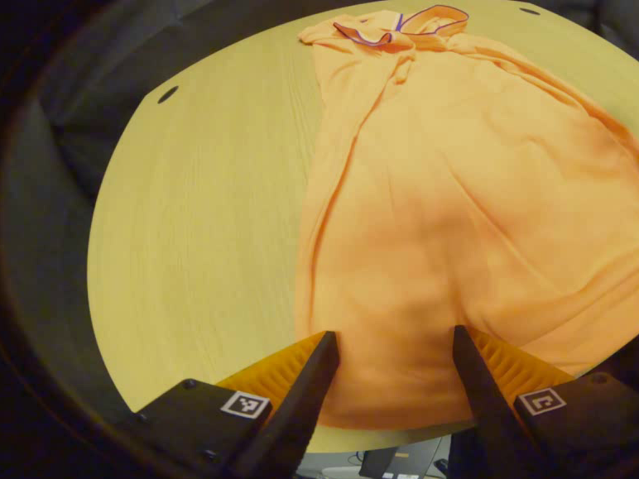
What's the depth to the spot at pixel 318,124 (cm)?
around 22.6 cm
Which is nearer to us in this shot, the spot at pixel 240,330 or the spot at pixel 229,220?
the spot at pixel 240,330
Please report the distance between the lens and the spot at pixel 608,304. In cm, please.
around 8.7 cm
